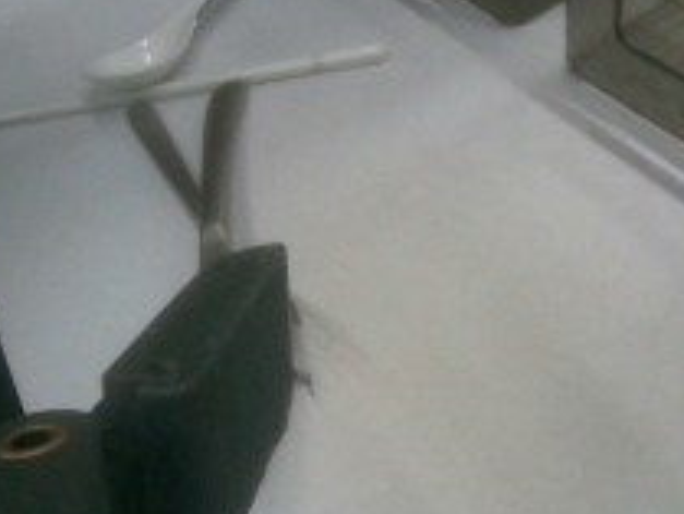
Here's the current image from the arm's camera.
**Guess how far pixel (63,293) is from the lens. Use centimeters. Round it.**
Pixel (63,293) sits about 30 cm away.

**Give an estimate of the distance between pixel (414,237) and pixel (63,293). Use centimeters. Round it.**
roughly 14 cm

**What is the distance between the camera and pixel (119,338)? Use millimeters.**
278 mm or so.

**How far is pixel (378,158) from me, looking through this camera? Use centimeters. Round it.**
I'd estimate 31 cm.

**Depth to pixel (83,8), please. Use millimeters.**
Depth: 437 mm.

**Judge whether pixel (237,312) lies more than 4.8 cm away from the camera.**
Yes.

